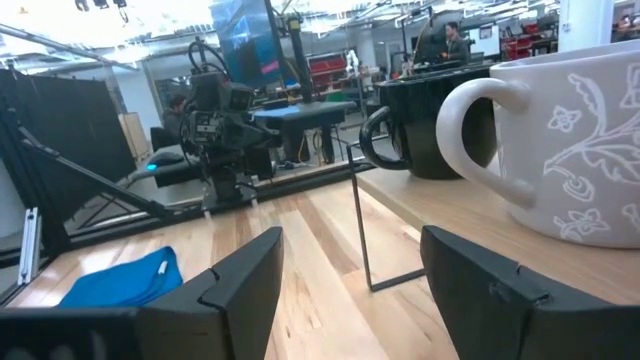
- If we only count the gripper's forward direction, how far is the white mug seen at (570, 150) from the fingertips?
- 49 millimeters
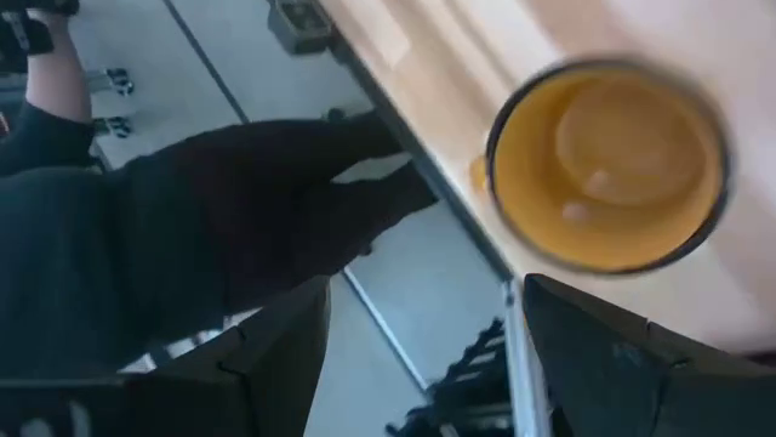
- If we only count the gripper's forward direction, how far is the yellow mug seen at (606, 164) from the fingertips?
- 173 millimeters
